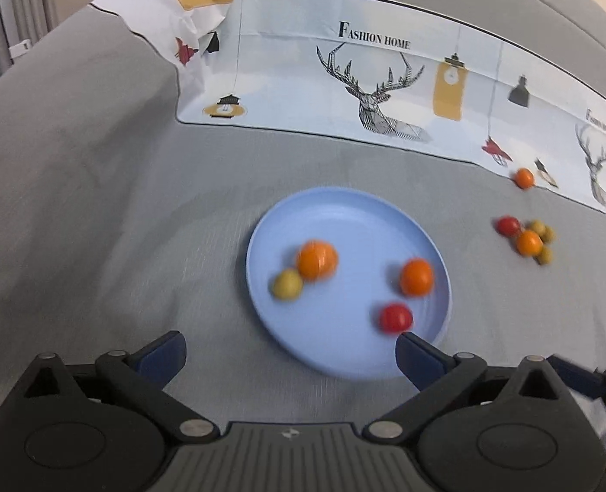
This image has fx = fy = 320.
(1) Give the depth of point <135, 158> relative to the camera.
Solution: 288 millimeters.
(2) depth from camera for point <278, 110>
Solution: 455 millimeters.
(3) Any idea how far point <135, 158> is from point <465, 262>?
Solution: 380 millimeters.
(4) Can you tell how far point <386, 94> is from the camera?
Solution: 510 millimeters.
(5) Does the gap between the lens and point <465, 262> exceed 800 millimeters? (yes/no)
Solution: No.
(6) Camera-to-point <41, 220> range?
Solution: 161 millimeters.
